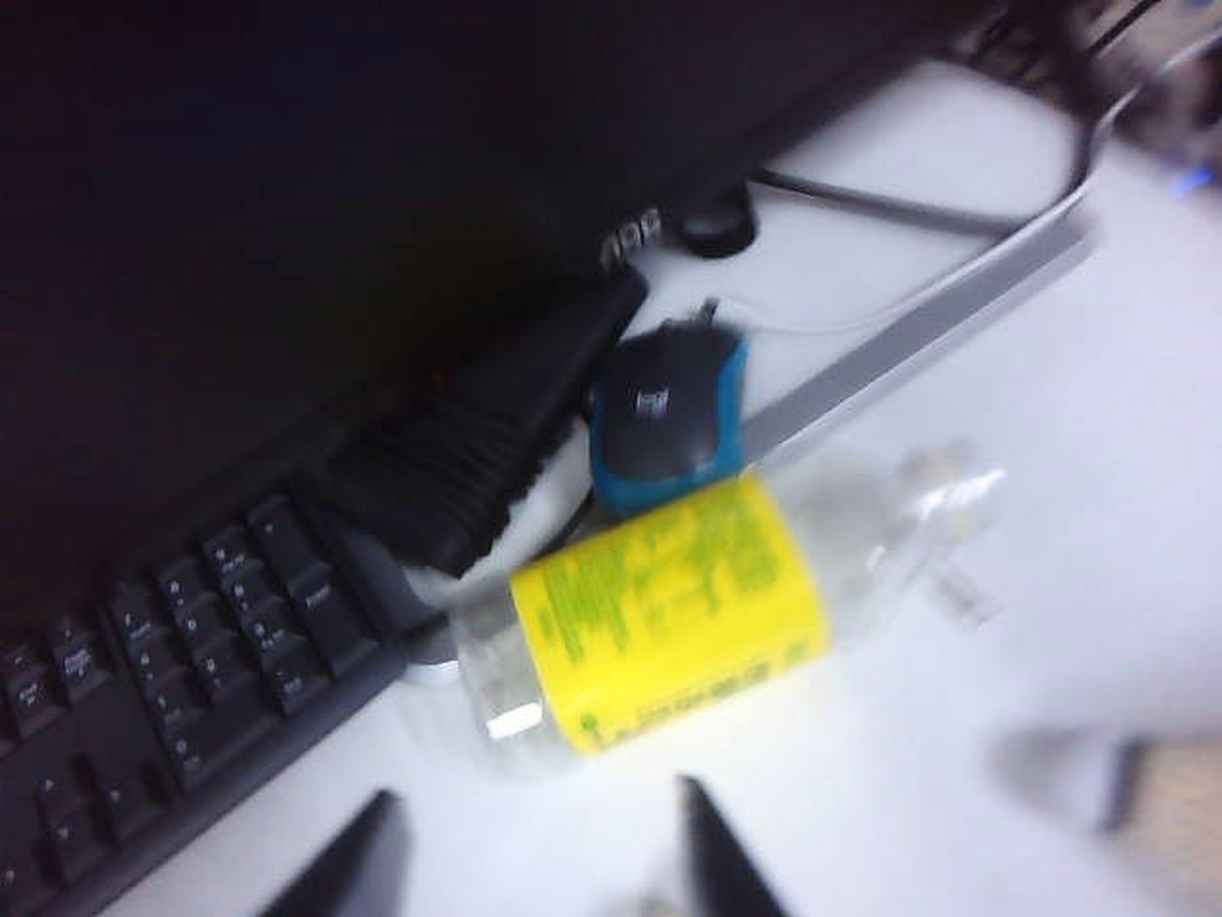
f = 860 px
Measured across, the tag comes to 8.1 cm.
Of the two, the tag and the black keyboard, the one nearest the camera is the tag.
